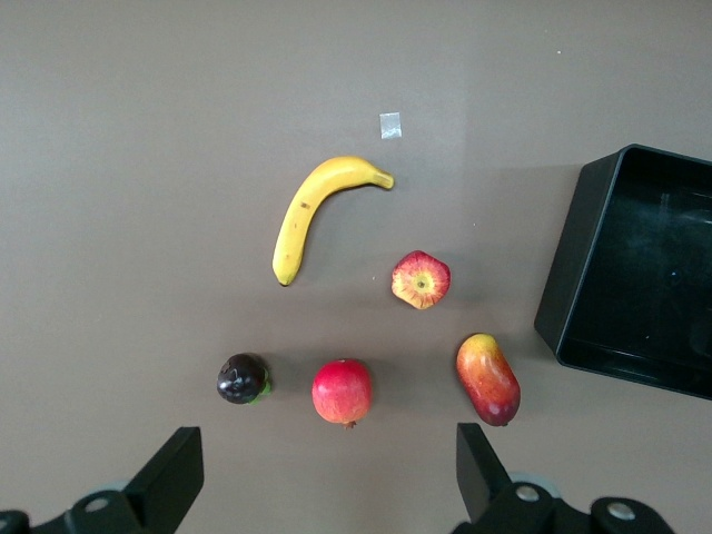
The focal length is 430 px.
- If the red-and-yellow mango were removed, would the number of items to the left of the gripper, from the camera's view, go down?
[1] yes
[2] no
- 2
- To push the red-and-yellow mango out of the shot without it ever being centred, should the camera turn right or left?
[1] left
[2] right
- 1
